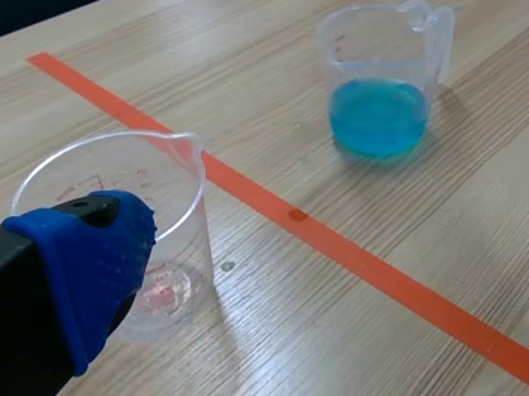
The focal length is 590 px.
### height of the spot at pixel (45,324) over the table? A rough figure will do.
206mm

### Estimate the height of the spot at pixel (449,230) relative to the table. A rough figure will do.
0mm

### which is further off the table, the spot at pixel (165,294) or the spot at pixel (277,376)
the spot at pixel (165,294)

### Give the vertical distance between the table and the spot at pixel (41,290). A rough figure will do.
210mm

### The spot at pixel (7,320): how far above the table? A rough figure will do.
212mm

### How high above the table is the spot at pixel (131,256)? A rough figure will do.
199mm

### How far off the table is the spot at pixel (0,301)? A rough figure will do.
216mm

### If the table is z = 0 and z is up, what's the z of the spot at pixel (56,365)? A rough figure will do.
198mm

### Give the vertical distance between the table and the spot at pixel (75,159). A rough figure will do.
82mm

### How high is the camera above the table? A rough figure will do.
278mm

